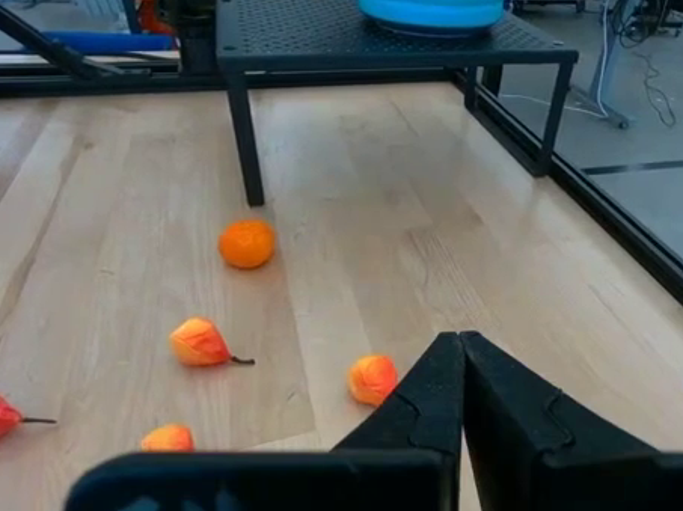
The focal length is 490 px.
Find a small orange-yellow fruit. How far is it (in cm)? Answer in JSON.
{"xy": [248, 240], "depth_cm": 37.7}
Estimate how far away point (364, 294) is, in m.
0.375
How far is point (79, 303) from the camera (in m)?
0.346
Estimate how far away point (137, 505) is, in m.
0.036
